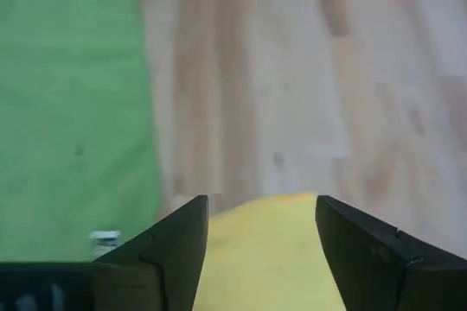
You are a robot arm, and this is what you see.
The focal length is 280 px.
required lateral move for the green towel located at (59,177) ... left
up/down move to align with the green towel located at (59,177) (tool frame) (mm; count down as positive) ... 50
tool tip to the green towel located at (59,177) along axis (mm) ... 132
